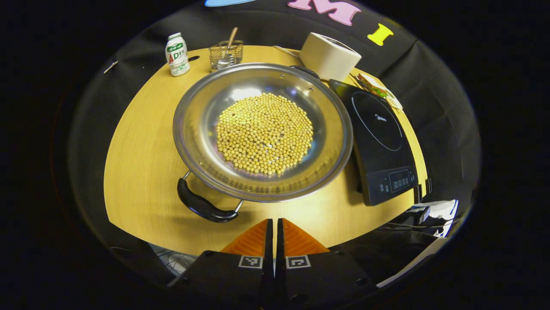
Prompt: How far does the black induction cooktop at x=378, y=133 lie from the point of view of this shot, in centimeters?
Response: 24.4

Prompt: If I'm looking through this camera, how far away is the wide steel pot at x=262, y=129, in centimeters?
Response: 22.9

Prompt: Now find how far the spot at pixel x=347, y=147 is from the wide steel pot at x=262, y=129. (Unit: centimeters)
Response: 14.2

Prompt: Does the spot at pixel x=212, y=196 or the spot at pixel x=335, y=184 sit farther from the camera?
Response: spot at pixel x=335, y=184

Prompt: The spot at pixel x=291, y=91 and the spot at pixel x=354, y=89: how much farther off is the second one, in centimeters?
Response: 4.9

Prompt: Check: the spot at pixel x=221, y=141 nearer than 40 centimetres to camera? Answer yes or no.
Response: yes

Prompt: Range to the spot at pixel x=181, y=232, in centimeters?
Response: 15.4

